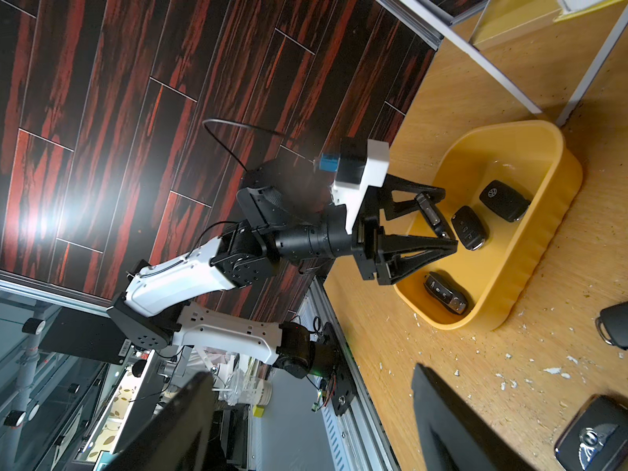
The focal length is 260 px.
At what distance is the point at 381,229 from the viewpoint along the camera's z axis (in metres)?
0.282

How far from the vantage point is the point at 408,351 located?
1.411ft

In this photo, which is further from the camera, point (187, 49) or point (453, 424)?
point (187, 49)

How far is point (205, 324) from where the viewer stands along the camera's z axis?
1.499ft

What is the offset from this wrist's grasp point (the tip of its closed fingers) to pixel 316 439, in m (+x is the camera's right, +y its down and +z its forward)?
(0.007, 0.355, 0.469)

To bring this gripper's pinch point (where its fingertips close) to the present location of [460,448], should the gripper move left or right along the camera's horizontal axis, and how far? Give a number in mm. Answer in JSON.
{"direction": "right", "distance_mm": 37}

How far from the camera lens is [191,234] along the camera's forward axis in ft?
2.474

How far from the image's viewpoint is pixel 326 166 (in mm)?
253

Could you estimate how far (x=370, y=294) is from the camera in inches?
22.45

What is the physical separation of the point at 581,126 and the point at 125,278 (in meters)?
0.999

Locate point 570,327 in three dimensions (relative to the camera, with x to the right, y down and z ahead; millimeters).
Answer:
(248, 83, 263)

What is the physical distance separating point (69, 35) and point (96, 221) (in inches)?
15.79

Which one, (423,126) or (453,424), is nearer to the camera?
(453,424)

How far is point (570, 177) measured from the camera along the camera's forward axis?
0.894 ft

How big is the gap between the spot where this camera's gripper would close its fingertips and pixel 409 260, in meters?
0.210

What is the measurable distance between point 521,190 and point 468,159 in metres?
0.081

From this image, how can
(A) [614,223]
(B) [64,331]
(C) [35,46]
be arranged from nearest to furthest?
(A) [614,223], (C) [35,46], (B) [64,331]

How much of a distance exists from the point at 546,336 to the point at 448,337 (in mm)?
116

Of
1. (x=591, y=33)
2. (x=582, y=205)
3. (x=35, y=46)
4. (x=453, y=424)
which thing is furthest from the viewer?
(x=35, y=46)

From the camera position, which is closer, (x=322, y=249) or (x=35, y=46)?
(x=322, y=249)

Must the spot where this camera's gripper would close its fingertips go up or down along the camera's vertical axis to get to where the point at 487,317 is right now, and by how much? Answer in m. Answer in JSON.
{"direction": "down", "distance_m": 0.033}

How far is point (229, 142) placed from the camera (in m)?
0.696

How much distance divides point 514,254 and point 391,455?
0.321 metres

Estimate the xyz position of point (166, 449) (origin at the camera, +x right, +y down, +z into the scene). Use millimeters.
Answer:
(-38, 51, 67)

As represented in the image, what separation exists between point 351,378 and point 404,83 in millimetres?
712

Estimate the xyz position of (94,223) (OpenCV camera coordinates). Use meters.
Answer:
(-0.594, -0.031, 0.693)

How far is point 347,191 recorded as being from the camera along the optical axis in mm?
253
